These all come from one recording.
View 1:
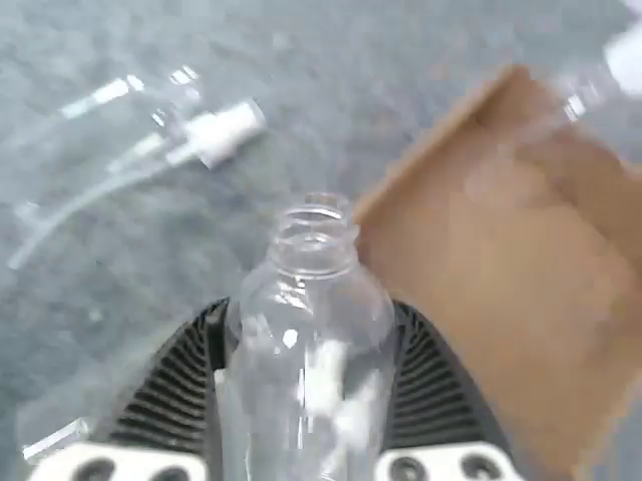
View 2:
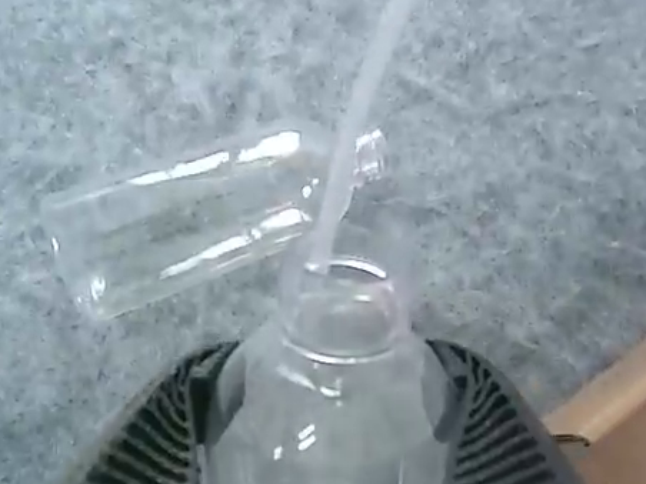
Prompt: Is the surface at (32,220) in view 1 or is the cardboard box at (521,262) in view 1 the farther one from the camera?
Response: cardboard box at (521,262) in view 1

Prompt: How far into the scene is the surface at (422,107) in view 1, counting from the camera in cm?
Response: 29.6

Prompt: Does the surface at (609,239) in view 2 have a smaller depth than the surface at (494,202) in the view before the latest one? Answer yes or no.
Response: Yes

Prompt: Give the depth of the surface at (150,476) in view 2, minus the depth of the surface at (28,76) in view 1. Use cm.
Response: -16.6

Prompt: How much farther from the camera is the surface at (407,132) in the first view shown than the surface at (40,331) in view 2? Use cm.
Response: 7.1

